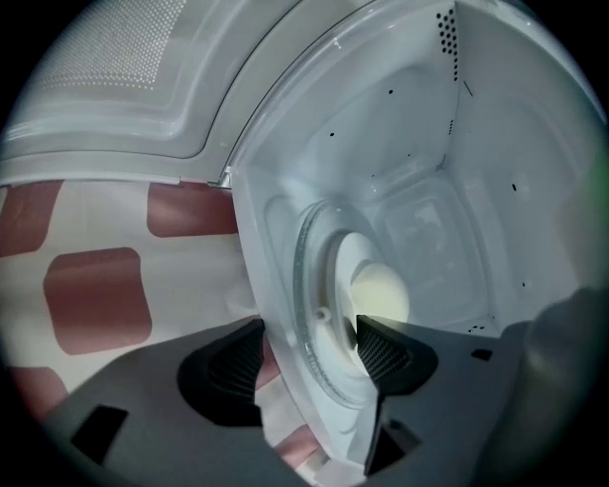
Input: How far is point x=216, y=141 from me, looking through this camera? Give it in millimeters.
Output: Around 73mm
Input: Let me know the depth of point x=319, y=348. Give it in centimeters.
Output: Around 8.6cm
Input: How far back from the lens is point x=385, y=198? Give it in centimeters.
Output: Around 24.4cm
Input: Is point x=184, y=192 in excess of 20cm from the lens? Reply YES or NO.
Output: NO
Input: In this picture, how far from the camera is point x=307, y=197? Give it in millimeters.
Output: Around 138mm
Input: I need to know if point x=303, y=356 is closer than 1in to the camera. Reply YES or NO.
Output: NO
